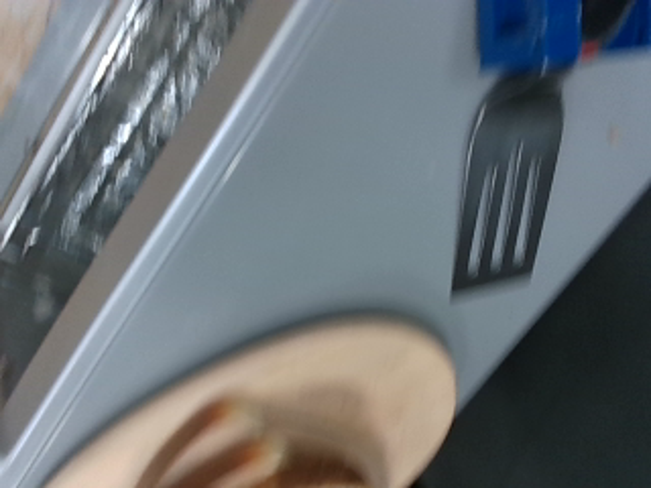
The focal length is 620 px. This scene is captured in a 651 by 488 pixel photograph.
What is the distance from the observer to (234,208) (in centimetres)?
23.0

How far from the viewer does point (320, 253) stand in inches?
9.85

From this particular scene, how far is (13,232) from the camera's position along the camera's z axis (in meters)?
0.356

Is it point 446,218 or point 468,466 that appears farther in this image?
point 468,466

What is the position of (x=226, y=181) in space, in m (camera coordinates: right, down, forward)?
(-0.039, -0.021, 0.225)

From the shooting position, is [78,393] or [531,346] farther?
[531,346]

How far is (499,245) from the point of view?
0.911ft

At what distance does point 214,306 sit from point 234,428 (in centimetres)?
4.7

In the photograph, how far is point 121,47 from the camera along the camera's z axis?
0.334 metres

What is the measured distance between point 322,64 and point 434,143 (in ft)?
0.184

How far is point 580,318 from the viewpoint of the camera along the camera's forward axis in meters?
0.459

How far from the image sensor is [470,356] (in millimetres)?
307

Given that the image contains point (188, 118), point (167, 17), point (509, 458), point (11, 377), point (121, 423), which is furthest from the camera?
point (509, 458)

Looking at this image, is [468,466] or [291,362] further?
[468,466]

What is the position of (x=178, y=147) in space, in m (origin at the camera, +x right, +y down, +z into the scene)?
(-0.056, -0.034, 0.222)

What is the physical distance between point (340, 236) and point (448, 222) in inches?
1.90

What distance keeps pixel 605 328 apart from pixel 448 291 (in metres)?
0.216

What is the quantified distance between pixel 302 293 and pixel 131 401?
0.080m

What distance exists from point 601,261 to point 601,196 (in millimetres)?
205

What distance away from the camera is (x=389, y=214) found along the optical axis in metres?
0.252

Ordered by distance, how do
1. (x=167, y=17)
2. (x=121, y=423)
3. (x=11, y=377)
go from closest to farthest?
1. (x=121, y=423)
2. (x=11, y=377)
3. (x=167, y=17)

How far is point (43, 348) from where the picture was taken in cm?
25.6

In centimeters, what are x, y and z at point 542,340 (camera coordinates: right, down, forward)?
(15.6, 7.5, 47.3)
